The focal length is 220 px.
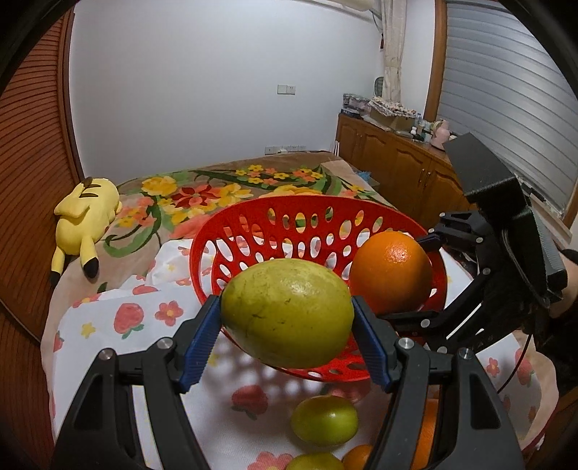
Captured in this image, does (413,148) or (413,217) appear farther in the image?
(413,217)

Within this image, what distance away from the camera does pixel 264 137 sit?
1.90 meters

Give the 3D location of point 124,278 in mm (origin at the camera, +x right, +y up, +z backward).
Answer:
(-507, -122, -550)

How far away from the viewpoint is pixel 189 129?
158.8 centimetres

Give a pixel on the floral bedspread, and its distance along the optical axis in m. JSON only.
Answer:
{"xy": [216, 192], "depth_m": 0.995}

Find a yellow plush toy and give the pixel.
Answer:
[85, 221]

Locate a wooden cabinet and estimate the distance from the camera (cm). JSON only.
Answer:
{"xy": [397, 163], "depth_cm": 147.1}

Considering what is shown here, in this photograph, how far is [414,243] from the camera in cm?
17.2

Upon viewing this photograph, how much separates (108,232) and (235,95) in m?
1.50

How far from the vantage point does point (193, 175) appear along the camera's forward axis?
110.0cm

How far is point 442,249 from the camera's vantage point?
369mm

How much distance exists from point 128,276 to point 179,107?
1.52m

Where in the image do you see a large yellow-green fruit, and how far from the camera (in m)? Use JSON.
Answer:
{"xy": [287, 313], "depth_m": 0.087}

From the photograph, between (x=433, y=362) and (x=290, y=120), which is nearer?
(x=433, y=362)

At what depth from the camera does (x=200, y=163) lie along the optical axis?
1.82 metres

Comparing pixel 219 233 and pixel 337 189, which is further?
pixel 337 189

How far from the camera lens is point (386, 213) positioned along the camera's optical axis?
266 mm

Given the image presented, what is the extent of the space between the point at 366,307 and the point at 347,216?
0.21 metres

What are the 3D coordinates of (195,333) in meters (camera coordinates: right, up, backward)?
(-0.038, -0.039, -0.082)

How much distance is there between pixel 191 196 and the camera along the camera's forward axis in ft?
3.12

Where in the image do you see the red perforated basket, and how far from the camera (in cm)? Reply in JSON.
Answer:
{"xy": [253, 213], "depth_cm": 26.5}

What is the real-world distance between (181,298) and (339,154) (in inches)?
87.68

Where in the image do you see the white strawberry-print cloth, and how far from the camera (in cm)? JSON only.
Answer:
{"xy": [108, 318], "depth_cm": 20.4}
